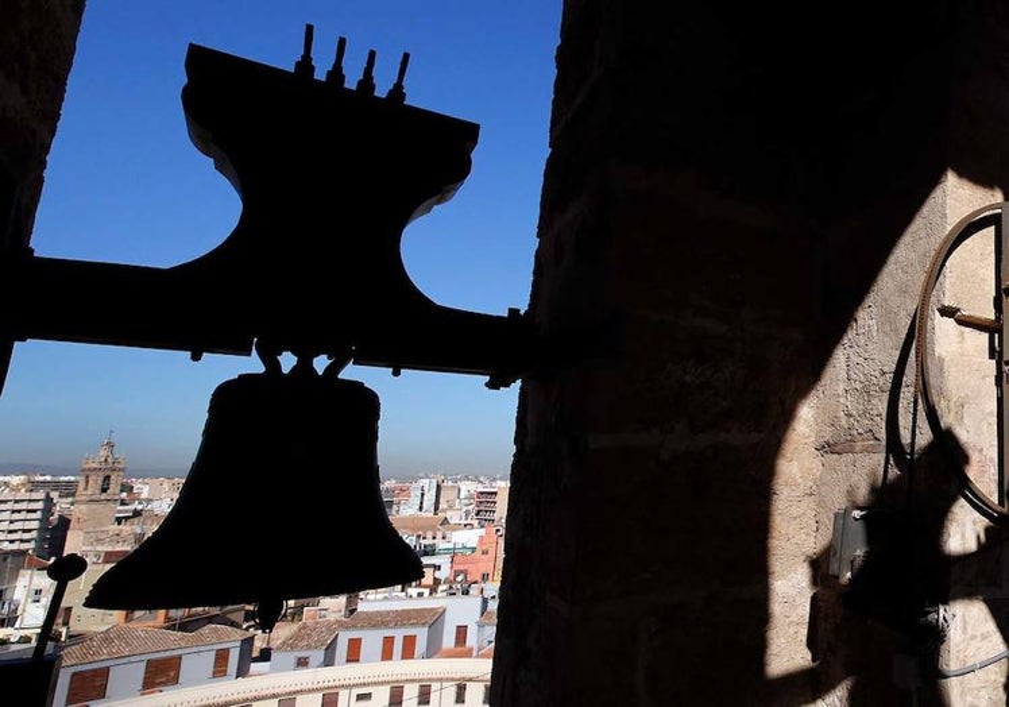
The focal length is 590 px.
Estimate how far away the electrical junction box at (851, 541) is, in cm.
97.2
